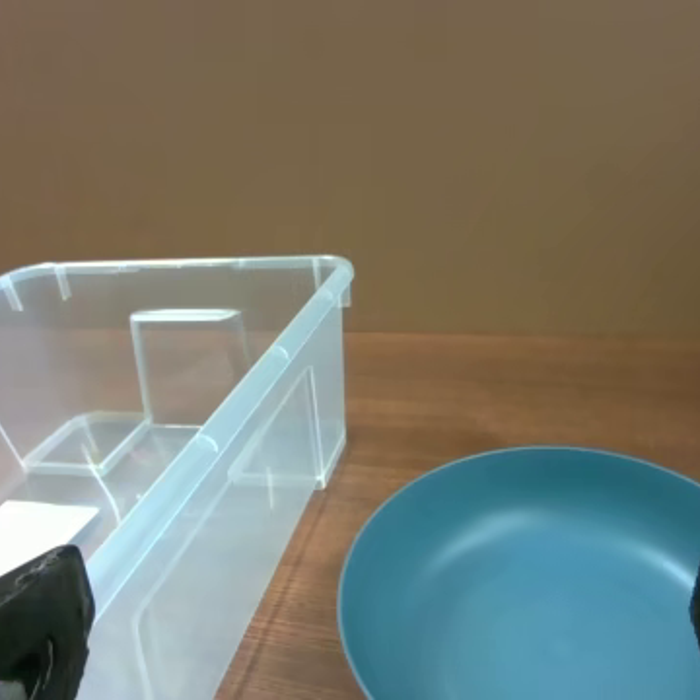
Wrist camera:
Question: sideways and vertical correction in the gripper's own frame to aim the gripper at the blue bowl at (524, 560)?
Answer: 6.3 cm to the right, 18.2 cm down

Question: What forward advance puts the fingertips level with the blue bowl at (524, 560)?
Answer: 19.8 cm

